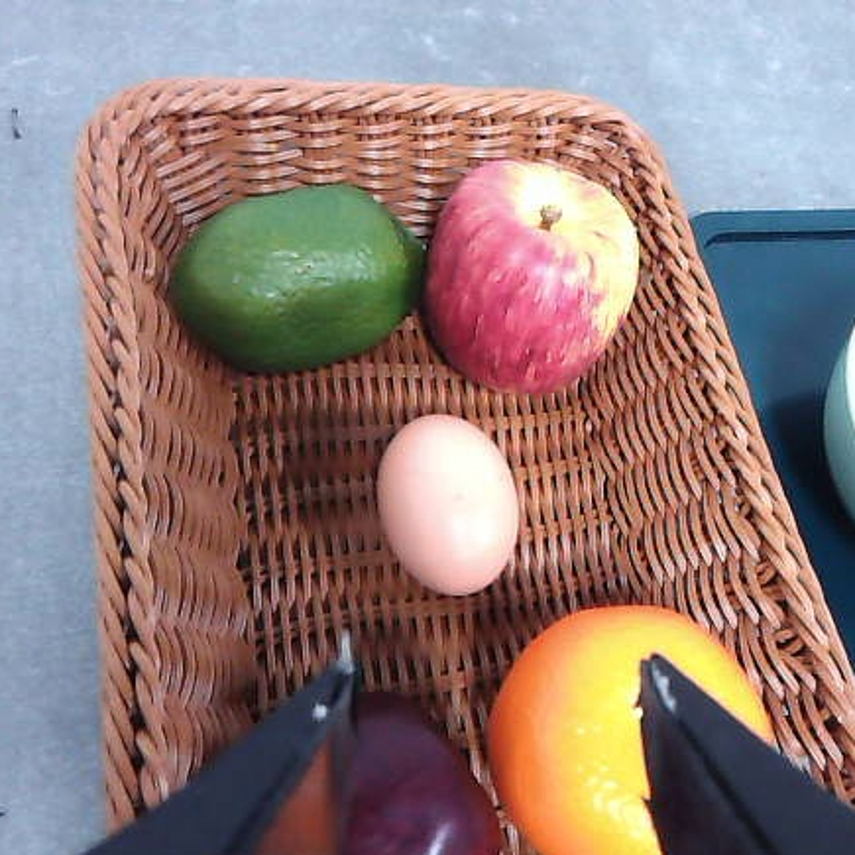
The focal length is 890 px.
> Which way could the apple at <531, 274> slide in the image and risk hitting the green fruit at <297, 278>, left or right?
left
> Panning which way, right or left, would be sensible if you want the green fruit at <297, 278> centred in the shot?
left
